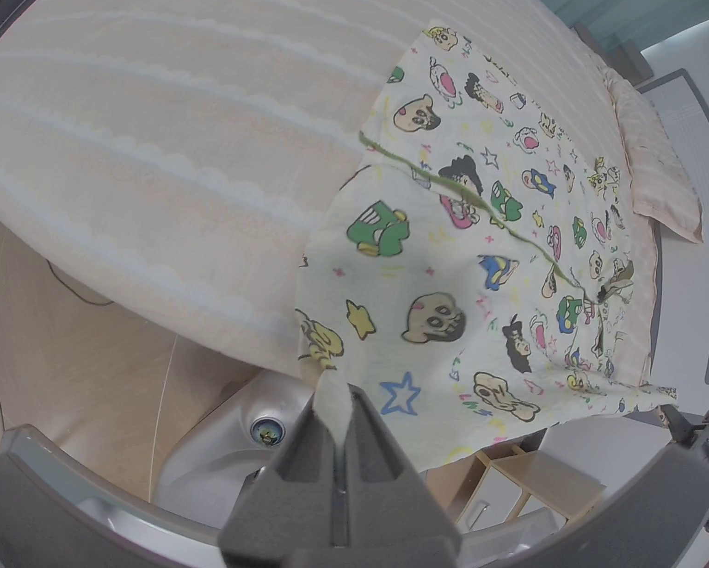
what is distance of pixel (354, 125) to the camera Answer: 17.4 cm
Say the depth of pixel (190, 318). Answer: 15.0 cm
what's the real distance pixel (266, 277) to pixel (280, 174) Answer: 7.6 cm
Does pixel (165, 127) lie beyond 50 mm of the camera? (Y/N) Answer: Y
